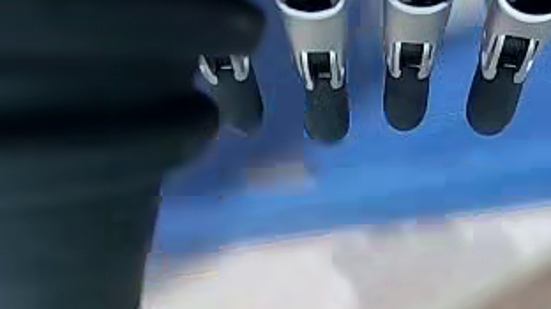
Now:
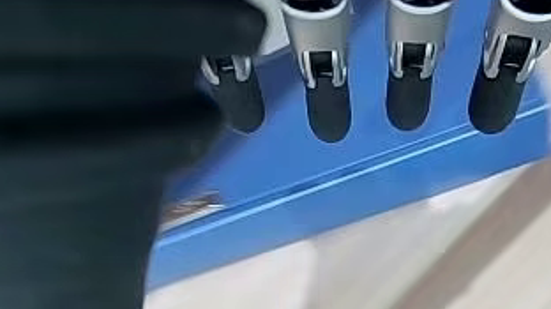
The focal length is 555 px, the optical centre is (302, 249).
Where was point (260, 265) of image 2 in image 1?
[339, 239]
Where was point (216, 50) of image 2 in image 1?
on the gripper
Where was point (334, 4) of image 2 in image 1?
on the gripper
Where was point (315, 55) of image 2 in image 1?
on the gripper
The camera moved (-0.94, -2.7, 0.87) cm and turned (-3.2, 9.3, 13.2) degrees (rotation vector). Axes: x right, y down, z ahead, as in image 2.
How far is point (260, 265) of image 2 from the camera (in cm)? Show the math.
In image 1: (339, 239)
Lens distortion: small
Without the rotation = (339, 239) rotated by (3.2, -9.3, -13.2) degrees = (243, 210)
Shift in y = 210 - 265 = -55 px
Pixels from centre = 210 - 249 = -39 px
Depth = (focal length * move down - pixels from centre * move ahead) / shift = (555 * (-2.7) - (-39) * 0.87) / (-55) = (-1498.5 - (-33.93)) / (-55) = -1464.57 / (-55) = 26.6 cm
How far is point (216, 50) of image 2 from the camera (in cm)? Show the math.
In image 1: it moves with the camera, so can't triangulate
Estimated depth ≈ 6.3 cm
